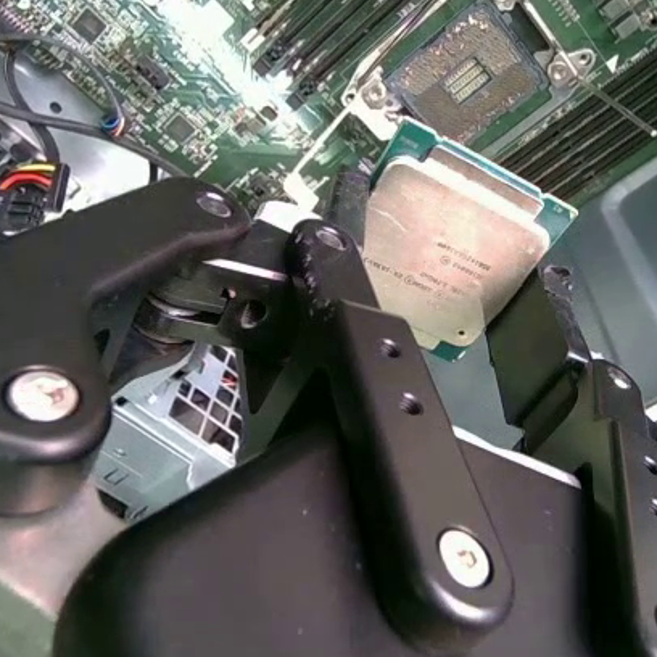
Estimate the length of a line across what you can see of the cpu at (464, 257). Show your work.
Real size ≈ 4.1 cm
Edge pixels: (368, 204), (517, 287)
Size in the image = √((517 - 368)² + (287 - 204)²) = 171 px
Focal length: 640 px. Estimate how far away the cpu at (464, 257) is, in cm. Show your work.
Distance from the camera = focal length · real size / size in the image = 640 · 4.1 / 171 = 15.3 cm
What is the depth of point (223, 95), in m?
0.30
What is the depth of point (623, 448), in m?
0.10
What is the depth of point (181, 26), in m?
0.28
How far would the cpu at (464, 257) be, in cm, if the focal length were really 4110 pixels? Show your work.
Distance from the camera = focal length · real size / size in the image = 4110 · 4.1 / 171 = 98.5 cm
